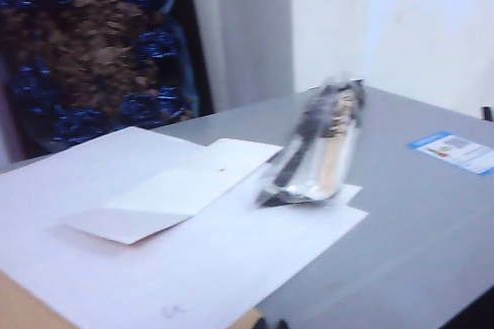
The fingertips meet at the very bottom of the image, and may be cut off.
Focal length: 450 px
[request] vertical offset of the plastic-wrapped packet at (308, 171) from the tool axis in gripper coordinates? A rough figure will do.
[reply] 7 cm down
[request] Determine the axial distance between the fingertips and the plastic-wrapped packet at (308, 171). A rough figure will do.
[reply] 18 cm
